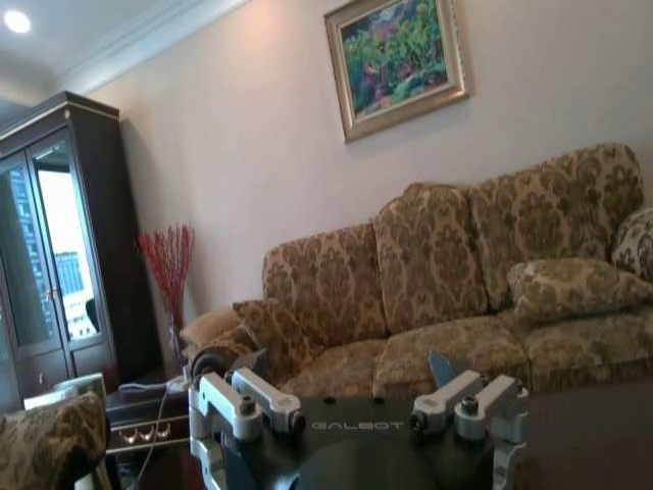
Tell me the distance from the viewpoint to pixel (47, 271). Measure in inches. 94.3 inches
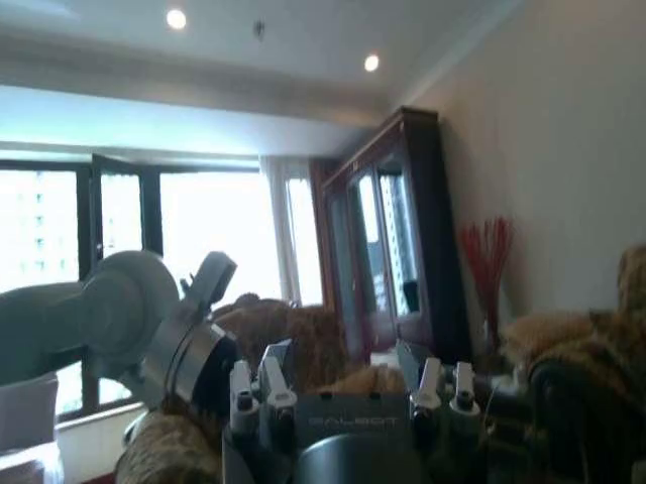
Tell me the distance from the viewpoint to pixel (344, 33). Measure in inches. 101.7 inches
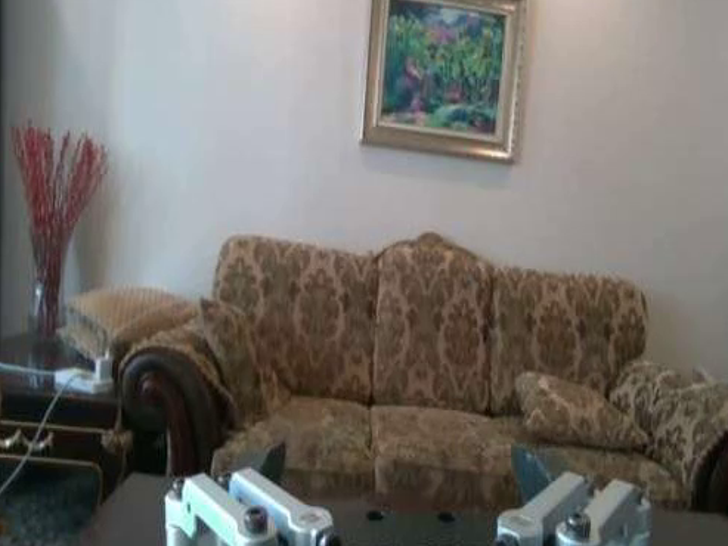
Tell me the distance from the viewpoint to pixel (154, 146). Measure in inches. 95.5 inches
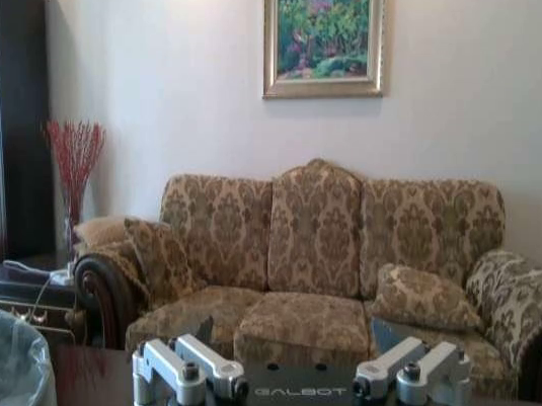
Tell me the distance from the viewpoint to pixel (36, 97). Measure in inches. 99.3 inches
